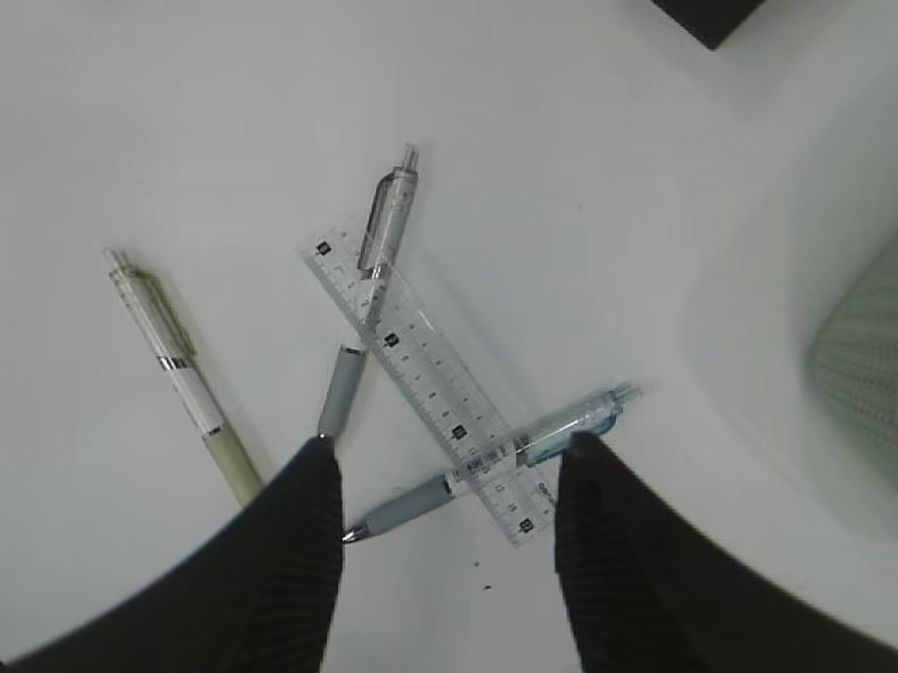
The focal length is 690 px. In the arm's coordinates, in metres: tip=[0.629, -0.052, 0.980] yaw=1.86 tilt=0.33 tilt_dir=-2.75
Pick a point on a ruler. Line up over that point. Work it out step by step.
Ruler: at (421, 370)
Going straight down, the gripper lands at: (451, 325)
Error right in the image: about -0.013 m
Error up in the image: about -0.020 m
Image right, in the arm's axes = (cos(yaw), sin(yaw)) = (cos(1.86), sin(1.86)) = (-0.285, 0.958)
Image up, in the arm's axes = (-sin(yaw), cos(yaw)) = (-0.958, -0.285)
Move = error right * image right + error up * image up = -0.013 * (-0.285, 0.958) + (-0.020) * (-0.958, -0.285) = (0.023, -0.007) m
Target = tip + move = (0.629, -0.052) + (0.023, -0.007) = (0.652, -0.059) m
Distance to move = sqrt(0.023^2 + (-0.007)^2) = 0.024 m
Lined up to begin with (within 0.02 m)? 0.024 >= 0.02, so no
